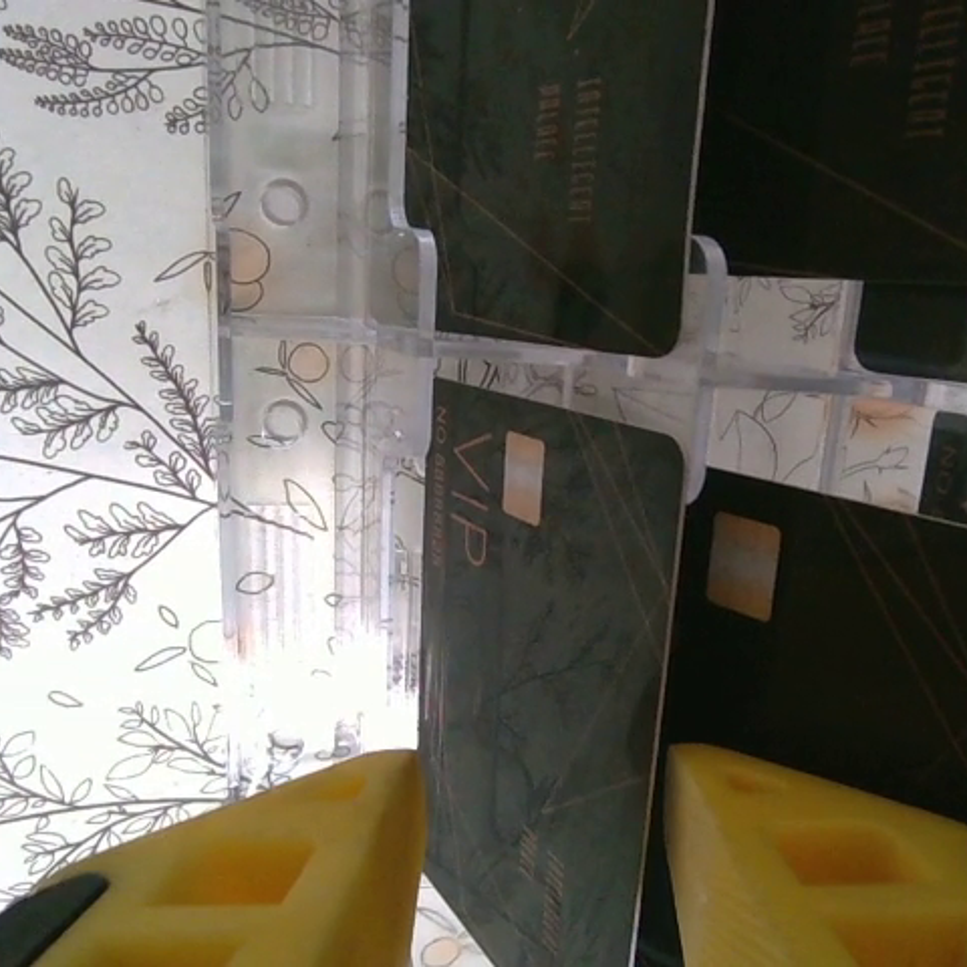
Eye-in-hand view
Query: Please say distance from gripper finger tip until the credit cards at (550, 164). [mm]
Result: 70
